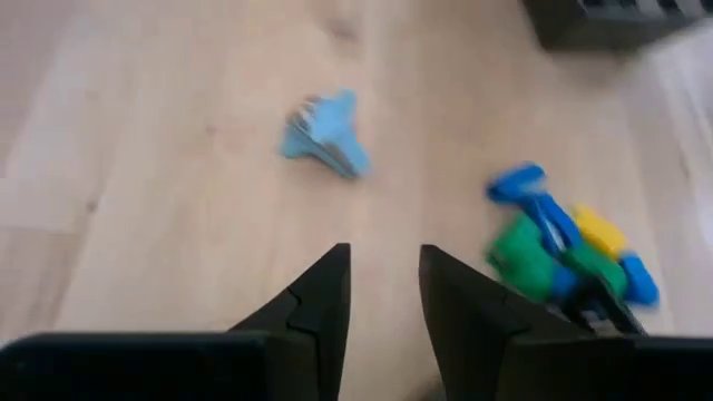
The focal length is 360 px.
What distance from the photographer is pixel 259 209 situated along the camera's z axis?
0.692ft

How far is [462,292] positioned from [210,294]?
0.156 m

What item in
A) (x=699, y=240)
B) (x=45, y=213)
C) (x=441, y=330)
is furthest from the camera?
(x=699, y=240)

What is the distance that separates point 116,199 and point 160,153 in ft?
0.114

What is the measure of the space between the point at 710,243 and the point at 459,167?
0.218 metres

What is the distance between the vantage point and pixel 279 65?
0.809ft

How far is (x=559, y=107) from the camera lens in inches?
11.61

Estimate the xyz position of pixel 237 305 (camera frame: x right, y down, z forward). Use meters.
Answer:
(-0.062, 0.056, 0.191)

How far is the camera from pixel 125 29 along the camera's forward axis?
22.9 centimetres

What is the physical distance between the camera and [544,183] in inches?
10.46

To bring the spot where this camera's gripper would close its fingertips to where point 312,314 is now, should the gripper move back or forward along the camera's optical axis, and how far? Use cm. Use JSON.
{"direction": "back", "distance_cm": 4.5}

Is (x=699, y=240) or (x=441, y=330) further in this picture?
(x=699, y=240)

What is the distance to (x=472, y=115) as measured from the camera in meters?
0.271

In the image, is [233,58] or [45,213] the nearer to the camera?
[45,213]

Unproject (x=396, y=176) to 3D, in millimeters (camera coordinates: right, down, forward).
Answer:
(27, -15, 239)

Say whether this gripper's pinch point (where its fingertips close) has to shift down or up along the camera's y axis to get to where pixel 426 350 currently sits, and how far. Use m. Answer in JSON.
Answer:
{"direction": "down", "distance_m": 0.068}

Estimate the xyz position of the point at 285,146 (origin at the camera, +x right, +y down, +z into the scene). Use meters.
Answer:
(-0.043, -0.033, 0.225)

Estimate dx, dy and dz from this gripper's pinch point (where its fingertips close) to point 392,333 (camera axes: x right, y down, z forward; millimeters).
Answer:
(11, 58, 96)

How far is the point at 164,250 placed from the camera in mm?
192

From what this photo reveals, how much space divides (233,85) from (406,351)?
19.5 centimetres

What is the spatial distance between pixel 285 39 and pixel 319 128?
104mm

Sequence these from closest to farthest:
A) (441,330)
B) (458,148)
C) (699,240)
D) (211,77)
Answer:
(441,330)
(211,77)
(458,148)
(699,240)

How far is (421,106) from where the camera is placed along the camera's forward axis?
26.3 cm

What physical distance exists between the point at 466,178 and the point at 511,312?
195 mm

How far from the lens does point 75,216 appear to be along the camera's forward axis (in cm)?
18.7

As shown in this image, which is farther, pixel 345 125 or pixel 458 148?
pixel 458 148

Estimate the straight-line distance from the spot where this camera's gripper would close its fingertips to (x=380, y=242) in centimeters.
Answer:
11.3
